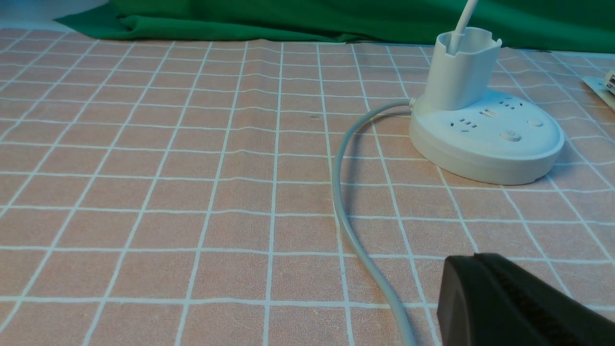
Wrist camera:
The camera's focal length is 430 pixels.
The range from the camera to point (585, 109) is 0.498 m.
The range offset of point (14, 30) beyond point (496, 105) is 0.205 m.
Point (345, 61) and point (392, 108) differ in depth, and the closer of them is point (392, 108).
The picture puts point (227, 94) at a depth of 0.495 m.
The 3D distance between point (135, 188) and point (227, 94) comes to 0.180 m.
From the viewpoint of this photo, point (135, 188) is 0.357 m away.
